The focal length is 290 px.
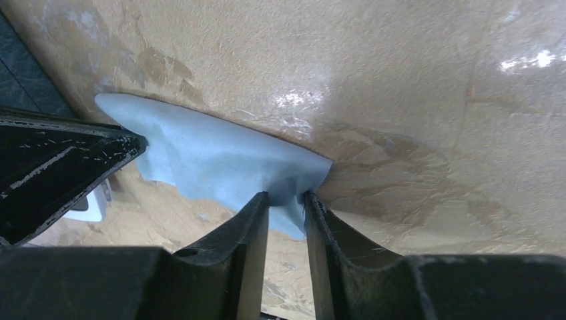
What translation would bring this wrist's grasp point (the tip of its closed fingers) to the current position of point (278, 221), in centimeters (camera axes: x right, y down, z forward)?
(-0.4, 0.6, 1.4)

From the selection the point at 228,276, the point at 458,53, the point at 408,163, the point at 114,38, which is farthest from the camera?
the point at 114,38

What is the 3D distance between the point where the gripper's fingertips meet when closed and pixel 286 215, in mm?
9

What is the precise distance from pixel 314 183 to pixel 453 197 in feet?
0.195

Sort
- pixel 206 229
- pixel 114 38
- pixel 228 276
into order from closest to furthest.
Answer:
pixel 228 276, pixel 114 38, pixel 206 229

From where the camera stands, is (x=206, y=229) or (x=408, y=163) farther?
(x=206, y=229)

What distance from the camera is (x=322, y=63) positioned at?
0.110 metres

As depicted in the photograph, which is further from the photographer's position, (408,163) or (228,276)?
(408,163)

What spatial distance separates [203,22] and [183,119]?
0.051 meters

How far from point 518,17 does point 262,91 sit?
0.294 feet

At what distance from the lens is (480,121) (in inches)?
3.85

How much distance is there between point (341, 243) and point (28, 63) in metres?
0.219

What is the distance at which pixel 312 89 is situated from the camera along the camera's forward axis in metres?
0.117

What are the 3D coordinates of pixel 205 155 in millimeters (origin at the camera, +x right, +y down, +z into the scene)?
(-44, -5, 153)

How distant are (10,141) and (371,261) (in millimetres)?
161

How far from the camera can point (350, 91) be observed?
0.364ft

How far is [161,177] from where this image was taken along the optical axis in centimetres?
19.3

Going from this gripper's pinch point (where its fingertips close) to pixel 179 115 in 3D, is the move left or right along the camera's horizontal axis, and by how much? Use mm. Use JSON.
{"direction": "left", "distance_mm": 56}

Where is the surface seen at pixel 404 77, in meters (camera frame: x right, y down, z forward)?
(0.040, -0.030, 0.100)

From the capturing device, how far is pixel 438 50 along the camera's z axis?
92 millimetres

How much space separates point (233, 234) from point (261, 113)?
0.207ft

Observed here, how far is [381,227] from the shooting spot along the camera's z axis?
142 mm

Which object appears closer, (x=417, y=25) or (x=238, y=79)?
(x=417, y=25)

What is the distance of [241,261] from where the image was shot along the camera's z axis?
72mm

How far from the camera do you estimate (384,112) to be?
0.361ft

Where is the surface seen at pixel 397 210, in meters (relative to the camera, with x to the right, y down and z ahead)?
(0.050, 0.021, 0.132)

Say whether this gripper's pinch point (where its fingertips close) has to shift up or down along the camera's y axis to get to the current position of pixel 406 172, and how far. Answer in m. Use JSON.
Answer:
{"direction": "up", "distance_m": 0.023}
